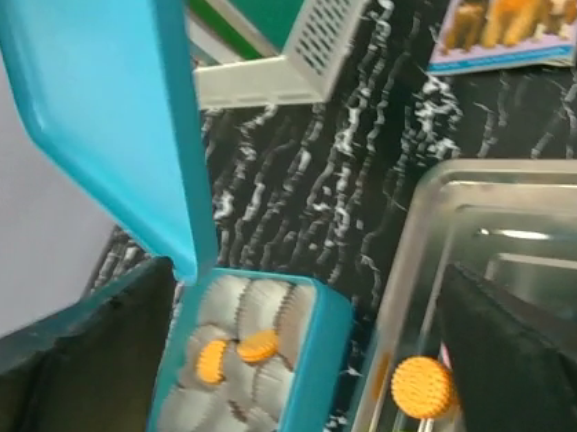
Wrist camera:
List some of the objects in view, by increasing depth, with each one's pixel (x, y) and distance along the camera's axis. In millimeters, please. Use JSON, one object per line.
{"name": "white paper cup liner", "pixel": [273, 381], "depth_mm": 507}
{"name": "orange bottle cap", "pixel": [260, 346], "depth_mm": 523}
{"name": "white paper cup liner", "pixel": [295, 315], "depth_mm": 524}
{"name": "white paper cup liner", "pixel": [238, 381], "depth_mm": 529}
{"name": "white paper cup liner", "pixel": [260, 303], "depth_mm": 563}
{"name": "white paper cup liner", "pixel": [219, 306], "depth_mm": 592}

